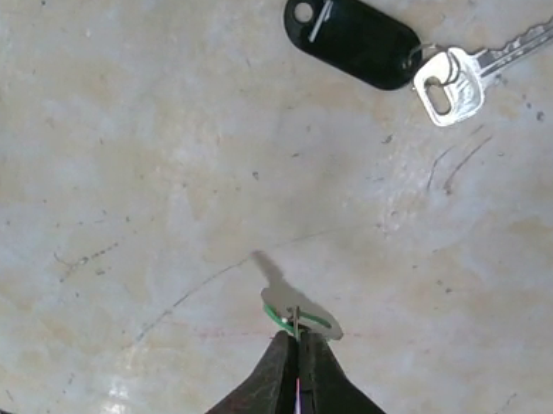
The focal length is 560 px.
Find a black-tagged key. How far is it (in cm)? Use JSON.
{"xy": [331, 24], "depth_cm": 18.3}
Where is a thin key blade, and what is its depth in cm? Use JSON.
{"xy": [494, 60], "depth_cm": 18.8}
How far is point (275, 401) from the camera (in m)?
0.093
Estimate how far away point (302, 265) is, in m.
0.226
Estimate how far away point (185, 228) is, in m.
0.219
